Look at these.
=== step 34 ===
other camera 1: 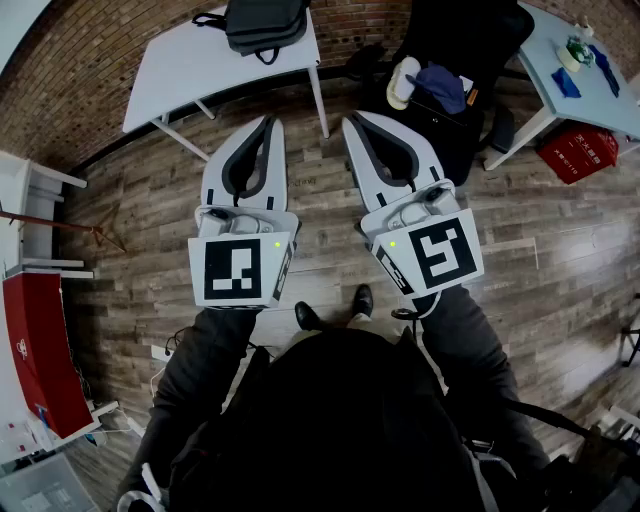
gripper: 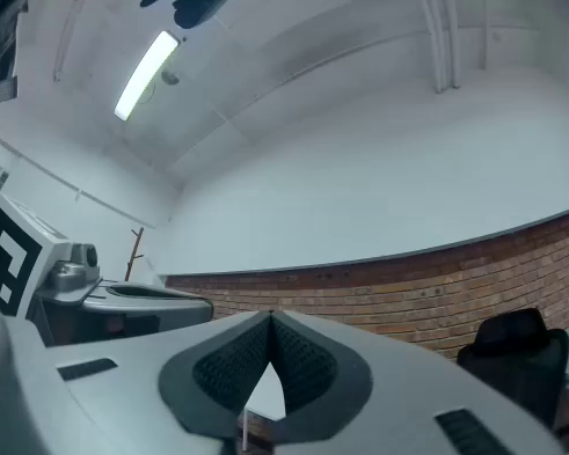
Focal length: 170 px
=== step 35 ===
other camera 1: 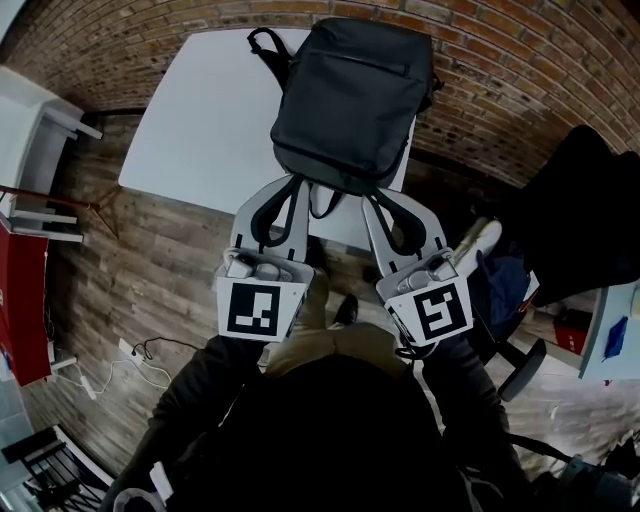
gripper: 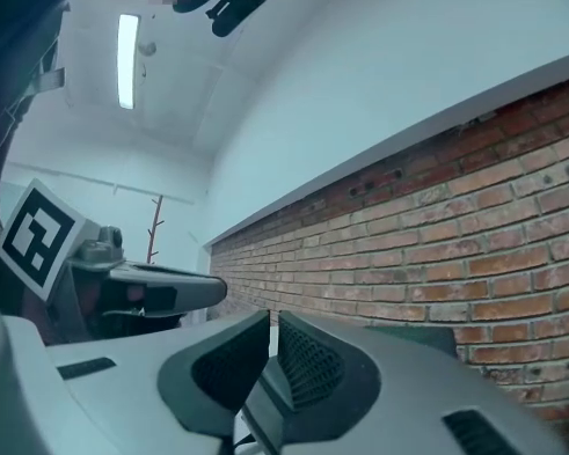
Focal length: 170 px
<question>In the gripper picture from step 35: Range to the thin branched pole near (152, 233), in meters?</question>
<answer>1.35 m</answer>
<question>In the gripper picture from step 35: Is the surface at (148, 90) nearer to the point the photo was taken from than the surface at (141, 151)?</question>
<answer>yes</answer>
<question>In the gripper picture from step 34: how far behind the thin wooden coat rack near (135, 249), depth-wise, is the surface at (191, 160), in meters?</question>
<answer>1.14 m</answer>
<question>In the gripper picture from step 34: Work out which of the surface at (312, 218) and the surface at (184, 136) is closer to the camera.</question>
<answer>the surface at (312, 218)</answer>
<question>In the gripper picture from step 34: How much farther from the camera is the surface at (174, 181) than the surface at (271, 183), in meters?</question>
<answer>1.11 m</answer>
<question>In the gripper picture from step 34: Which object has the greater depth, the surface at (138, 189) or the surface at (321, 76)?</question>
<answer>the surface at (138, 189)</answer>
